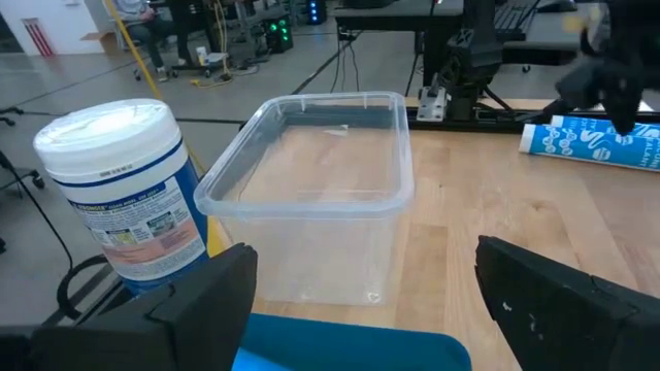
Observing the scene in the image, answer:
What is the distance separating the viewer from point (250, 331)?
0.292 metres

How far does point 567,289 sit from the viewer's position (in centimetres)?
6.8

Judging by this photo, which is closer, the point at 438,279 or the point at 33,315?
the point at 438,279

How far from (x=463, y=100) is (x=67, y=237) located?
2128 millimetres

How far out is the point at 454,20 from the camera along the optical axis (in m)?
0.963

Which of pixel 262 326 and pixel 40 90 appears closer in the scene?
pixel 262 326

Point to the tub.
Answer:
[310, 196]

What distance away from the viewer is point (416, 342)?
256mm

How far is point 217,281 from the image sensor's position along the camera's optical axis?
76 millimetres

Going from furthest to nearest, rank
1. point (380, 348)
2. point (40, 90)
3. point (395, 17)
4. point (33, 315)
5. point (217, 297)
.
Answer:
1. point (40, 90)
2. point (33, 315)
3. point (395, 17)
4. point (380, 348)
5. point (217, 297)

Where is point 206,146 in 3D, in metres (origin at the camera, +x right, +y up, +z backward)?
(-0.970, 0.325, -2.571)

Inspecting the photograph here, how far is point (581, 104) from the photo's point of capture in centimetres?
36.9

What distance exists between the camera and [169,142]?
28.7 cm

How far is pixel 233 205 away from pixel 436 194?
0.330 meters

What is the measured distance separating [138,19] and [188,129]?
2037 mm

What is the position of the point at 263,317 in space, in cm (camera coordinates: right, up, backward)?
(-5.9, -11.0, -28.3)

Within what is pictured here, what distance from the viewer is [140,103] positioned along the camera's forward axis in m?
0.304

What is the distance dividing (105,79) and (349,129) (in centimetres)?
491.1
